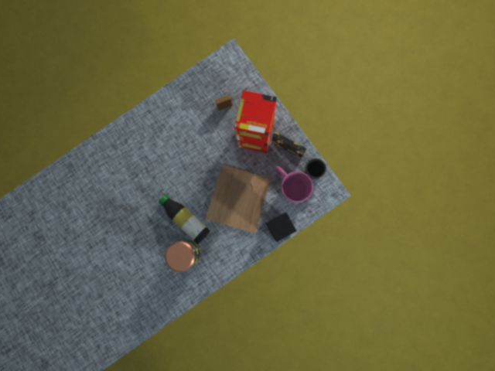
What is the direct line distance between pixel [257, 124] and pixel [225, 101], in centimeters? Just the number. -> 21
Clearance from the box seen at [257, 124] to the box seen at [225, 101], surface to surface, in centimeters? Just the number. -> 5
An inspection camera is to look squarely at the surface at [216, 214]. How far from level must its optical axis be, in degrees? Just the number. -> 90
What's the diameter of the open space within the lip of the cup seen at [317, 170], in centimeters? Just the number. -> 5
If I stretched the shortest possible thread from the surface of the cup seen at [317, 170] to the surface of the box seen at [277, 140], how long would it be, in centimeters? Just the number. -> 2
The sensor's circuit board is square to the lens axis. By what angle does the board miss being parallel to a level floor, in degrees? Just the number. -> 7
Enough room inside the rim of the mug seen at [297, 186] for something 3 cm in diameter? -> Yes
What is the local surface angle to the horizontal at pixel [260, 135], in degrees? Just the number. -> 89
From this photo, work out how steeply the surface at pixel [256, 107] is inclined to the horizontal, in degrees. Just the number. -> 0
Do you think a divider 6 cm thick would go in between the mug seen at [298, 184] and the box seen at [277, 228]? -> No
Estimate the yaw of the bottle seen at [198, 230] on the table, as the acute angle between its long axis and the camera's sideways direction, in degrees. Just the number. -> 42
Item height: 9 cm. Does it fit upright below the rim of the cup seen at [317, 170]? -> No
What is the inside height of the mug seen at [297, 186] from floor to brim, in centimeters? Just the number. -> 8
